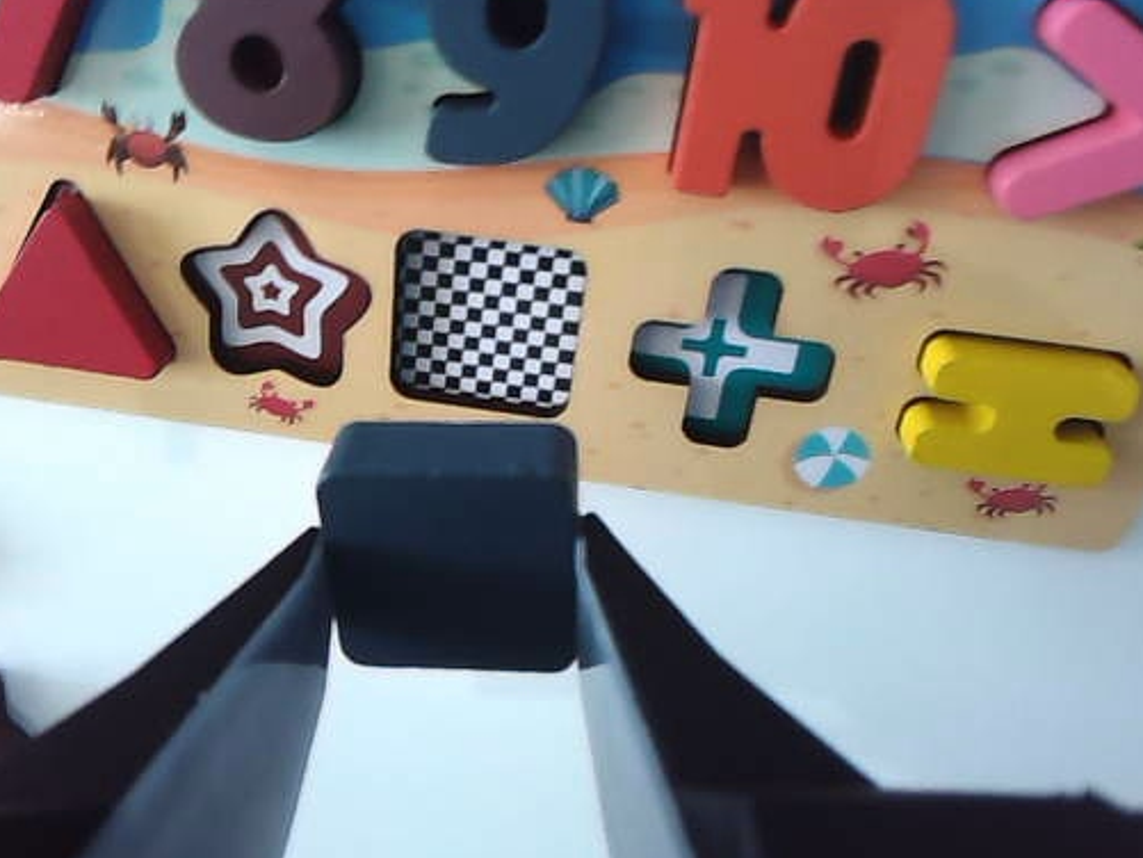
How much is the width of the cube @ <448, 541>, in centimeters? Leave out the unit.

2.9

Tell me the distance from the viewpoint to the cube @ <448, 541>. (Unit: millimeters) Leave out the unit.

116

